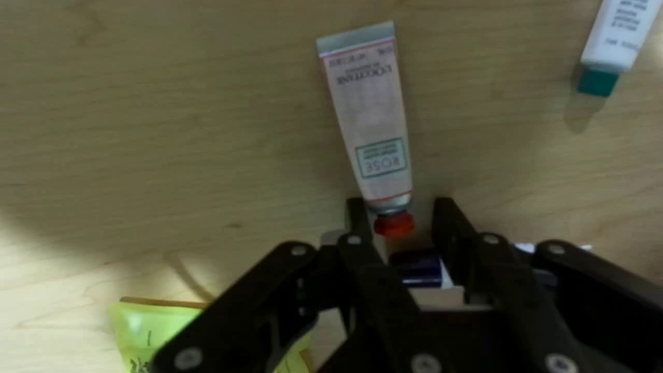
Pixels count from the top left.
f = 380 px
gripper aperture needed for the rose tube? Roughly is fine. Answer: 25 mm
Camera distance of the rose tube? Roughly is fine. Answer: 150 mm
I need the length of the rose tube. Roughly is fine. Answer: 87 mm
